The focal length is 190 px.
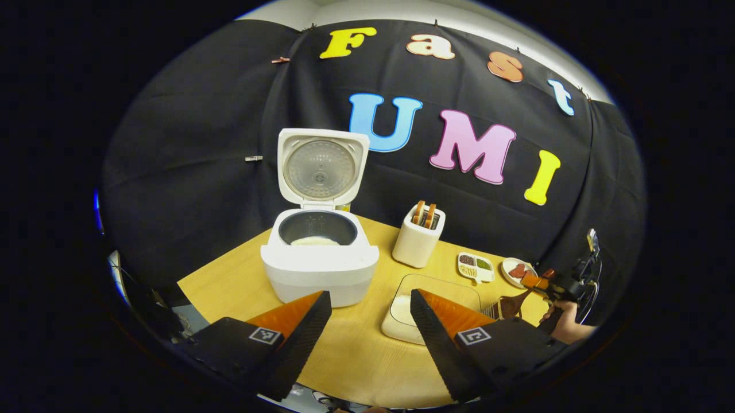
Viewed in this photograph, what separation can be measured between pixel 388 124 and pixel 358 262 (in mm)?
684

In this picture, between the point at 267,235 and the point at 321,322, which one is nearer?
the point at 321,322

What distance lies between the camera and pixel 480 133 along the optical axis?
603mm

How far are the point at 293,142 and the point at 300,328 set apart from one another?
1.495 ft

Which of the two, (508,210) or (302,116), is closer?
(508,210)

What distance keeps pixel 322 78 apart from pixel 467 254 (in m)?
1.179

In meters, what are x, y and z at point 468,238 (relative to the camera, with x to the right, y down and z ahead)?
(0.477, 0.148, 0.789)

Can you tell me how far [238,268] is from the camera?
0.421 metres

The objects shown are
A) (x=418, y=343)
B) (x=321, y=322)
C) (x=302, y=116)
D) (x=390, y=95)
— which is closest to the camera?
(x=321, y=322)

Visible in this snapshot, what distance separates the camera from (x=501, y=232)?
0.725 m

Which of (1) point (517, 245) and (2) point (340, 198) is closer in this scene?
(2) point (340, 198)

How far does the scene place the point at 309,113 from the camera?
30.22 inches

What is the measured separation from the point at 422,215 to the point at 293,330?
1.830ft

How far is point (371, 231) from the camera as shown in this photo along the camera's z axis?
2.501ft

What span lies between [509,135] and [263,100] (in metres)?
1.251

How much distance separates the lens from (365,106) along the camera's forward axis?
712mm

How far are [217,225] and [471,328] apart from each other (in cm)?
111.6

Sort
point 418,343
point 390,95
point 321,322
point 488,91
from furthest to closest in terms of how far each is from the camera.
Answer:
1. point 390,95
2. point 488,91
3. point 418,343
4. point 321,322

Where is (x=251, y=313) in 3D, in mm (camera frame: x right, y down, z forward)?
(-279, 274, 302)

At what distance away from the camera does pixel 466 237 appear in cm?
79.0

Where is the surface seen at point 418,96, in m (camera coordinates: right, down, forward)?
(0.212, -0.564, 0.623)

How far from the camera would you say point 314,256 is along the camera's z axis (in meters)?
0.294

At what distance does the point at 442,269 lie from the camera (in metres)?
0.579
